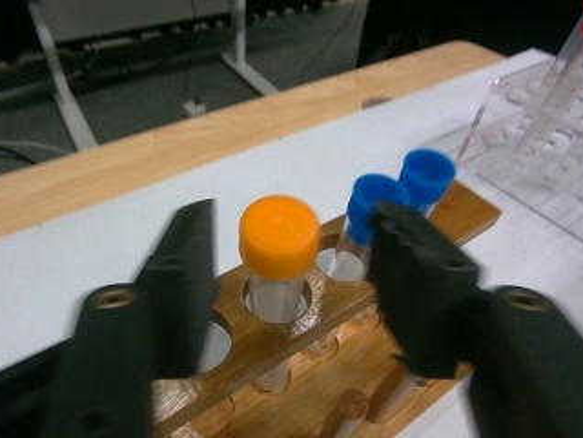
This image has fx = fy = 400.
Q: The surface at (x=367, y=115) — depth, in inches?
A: I'd estimate 15.3 in.
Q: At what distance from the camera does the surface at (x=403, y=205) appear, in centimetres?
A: I'd estimate 9.4 cm.
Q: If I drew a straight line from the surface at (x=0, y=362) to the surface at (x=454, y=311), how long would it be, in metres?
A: Roughly 0.219 m in a straight line.
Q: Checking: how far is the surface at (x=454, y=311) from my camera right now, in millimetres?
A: About 73 mm from the camera.
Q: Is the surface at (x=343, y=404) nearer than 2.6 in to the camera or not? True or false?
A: false
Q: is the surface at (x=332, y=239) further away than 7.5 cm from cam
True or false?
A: true
